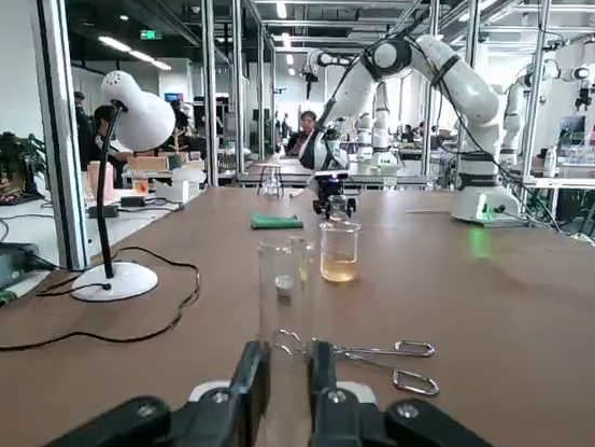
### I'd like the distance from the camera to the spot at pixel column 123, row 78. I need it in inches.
Around 26.4 inches.

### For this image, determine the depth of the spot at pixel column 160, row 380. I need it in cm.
Around 46.1 centimeters.

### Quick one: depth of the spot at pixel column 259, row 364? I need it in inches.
Around 5.3 inches.

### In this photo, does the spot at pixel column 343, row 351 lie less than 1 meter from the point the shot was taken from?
Yes.

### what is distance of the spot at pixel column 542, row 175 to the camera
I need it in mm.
Around 2637 millimeters.

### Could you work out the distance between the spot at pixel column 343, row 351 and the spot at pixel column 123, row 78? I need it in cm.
Around 53.6 centimeters.

